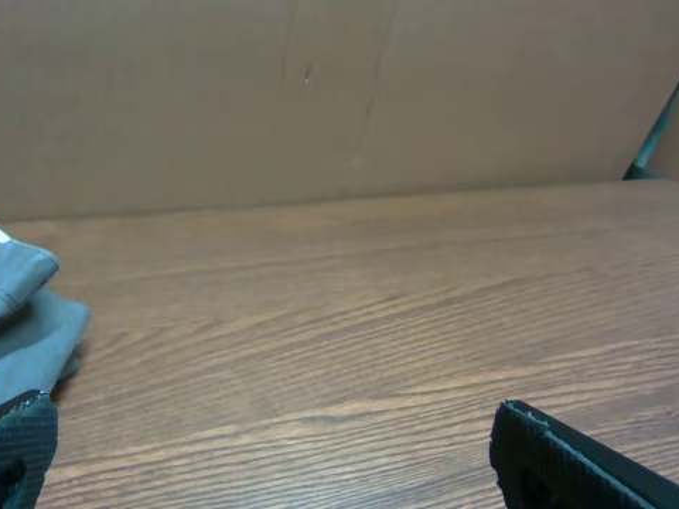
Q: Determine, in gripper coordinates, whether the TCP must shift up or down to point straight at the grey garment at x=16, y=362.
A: In the end effector's frame, the vertical direction toward the grey garment at x=16, y=362 is down.
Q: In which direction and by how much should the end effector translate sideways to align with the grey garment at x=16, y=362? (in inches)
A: 6.4 inches to the left to line up with the grey garment at x=16, y=362.
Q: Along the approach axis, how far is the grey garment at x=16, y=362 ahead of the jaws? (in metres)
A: Around 0.156 metres to go.
